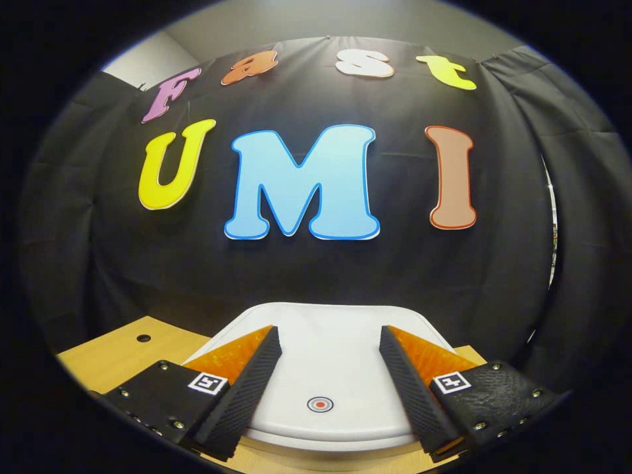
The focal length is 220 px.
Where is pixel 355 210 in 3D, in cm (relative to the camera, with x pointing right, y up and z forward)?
(7.8, 5.9, 41.2)

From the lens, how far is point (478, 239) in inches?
16.97

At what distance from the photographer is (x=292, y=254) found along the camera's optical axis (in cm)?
45.0

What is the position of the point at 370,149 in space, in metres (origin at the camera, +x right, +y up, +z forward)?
(0.119, 0.222, 0.419)

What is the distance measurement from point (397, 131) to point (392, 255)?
33.5 cm

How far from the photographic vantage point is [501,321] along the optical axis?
41.3 centimetres

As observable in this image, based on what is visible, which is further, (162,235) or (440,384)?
(162,235)

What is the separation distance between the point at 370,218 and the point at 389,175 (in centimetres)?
12.3

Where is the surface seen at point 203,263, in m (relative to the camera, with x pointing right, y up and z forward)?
(-0.291, -0.075, 0.479)

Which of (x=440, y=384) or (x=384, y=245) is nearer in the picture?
(x=440, y=384)

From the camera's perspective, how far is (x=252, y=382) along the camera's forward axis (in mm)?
82

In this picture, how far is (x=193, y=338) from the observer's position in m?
0.49

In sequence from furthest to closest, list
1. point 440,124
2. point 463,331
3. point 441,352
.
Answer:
point 463,331 > point 440,124 > point 441,352

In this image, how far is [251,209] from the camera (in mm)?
443

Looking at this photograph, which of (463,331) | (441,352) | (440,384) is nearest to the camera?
(440,384)

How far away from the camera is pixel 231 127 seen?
1.488 feet

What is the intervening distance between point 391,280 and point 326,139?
0.39 metres

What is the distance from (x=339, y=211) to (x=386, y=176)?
0.14 meters

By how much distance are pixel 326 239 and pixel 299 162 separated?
197 millimetres

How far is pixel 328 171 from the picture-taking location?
0.41m

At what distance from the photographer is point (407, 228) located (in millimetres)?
431

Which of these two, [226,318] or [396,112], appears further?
[226,318]

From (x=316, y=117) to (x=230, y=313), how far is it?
59.9cm
